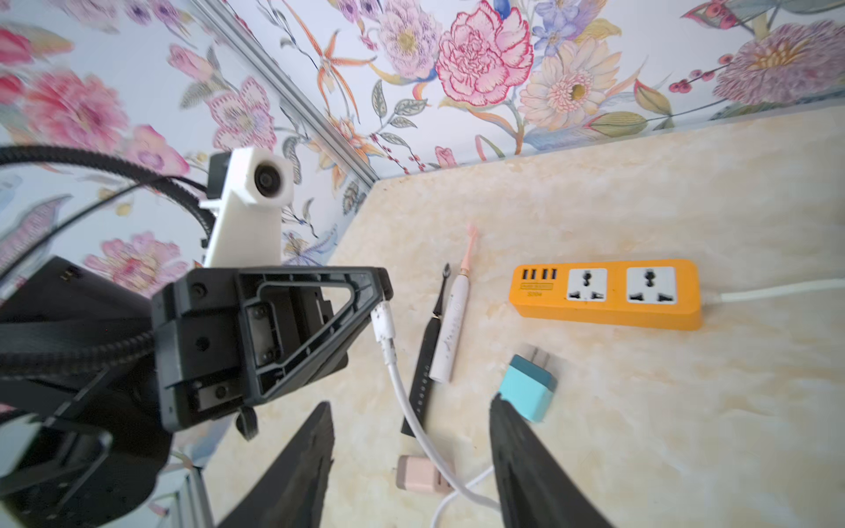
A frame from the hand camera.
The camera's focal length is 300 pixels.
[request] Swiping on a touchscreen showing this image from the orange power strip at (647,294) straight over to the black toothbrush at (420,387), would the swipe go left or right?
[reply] left
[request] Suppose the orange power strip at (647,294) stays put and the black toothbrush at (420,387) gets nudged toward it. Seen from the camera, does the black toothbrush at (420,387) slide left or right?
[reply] right
